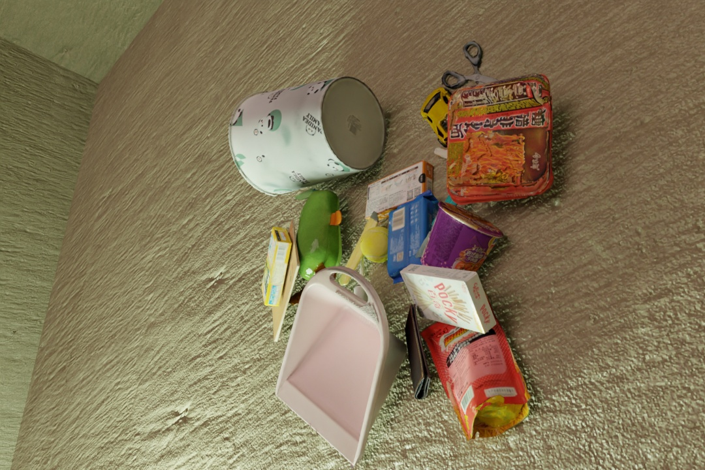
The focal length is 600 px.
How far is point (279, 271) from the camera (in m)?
1.190
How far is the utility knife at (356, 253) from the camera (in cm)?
111.5
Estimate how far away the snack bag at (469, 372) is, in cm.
85.2
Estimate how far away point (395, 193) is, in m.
1.105
